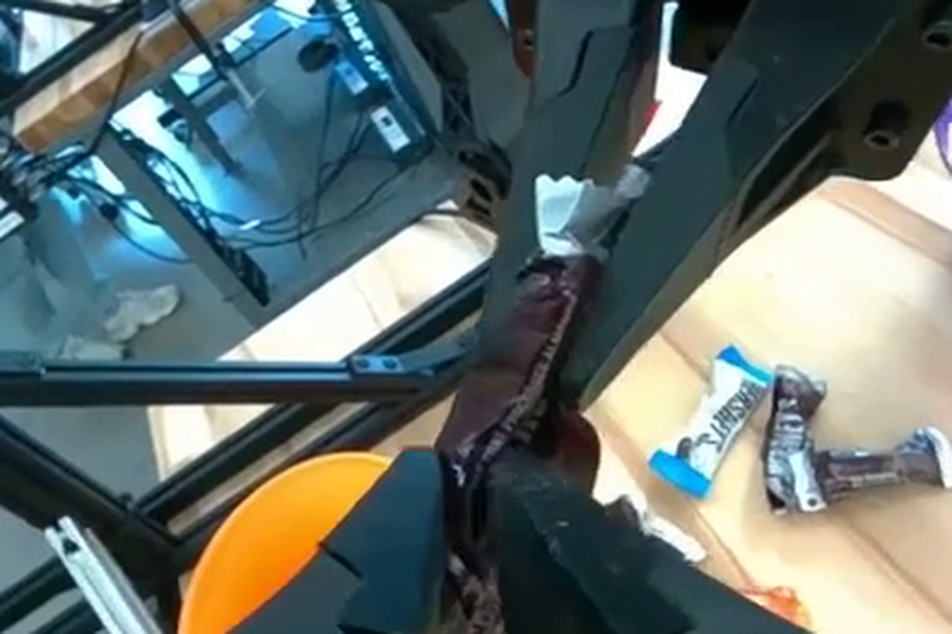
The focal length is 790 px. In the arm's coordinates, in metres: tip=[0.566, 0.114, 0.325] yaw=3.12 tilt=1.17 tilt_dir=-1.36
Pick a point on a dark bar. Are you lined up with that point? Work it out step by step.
Dark bar: pixel (847, 471)
Going straight down, the gripper lands: below the image
Error right in the image ~ 0.073 m
Error up in the image ~ 0.161 m
Image right, in the arm's axes = (cos(yaw), sin(yaw)) = (cos(3.12), sin(3.12)) = (-1.000, 0.022)
Image up, in the arm's axes = (-sin(yaw), cos(yaw)) = (-0.022, -1.000)
Move = error right * image right + error up * image up = 0.073 * (-1.000, 0.022) + 0.161 * (-0.022, -1.000) = (-0.077, -0.159) m
New position = tip + move = (0.566, 0.114) + (-0.077, -0.159) = (0.489, -0.045) m
Distance to move = sqrt((-0.077)**2 + (-0.159)**2) = 0.177 m
Lined up (within 0.02 m)? 0.177 >= 0.02, so no
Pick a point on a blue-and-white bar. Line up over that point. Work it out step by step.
Blue-and-white bar: pixel (717, 423)
Going straight down, the gripper lands: below the image
Error right in the image ~ 0.023 m
Error up in the image ~ 0.208 m
Image right, in the arm's axes = (cos(yaw), sin(yaw)) = (cos(3.12), sin(3.12)) = (-1.000, 0.022)
Image up, in the arm's axes = (-sin(yaw), cos(yaw)) = (-0.022, -1.000)
Move = error right * image right + error up * image up = 0.023 * (-1.000, 0.022) + 0.208 * (-0.022, -1.000) = (-0.028, -0.207) m
New position = tip + move = (0.566, 0.114) + (-0.028, -0.207) = (0.538, -0.093) m
Distance to move = sqrt((-0.028)**2 + (-0.207)**2) = 0.209 m
Lined up to begin with (within 0.02 m)? 0.209 >= 0.02, so no
